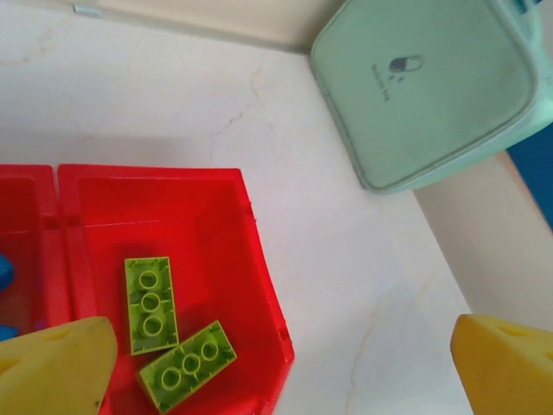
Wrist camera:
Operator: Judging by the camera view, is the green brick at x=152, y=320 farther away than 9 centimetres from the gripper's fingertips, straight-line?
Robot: Yep.
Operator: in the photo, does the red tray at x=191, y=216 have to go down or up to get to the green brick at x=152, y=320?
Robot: down
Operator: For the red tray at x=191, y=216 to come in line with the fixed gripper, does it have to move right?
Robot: Yep.
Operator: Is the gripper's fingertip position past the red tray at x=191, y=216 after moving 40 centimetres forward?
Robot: Yep.
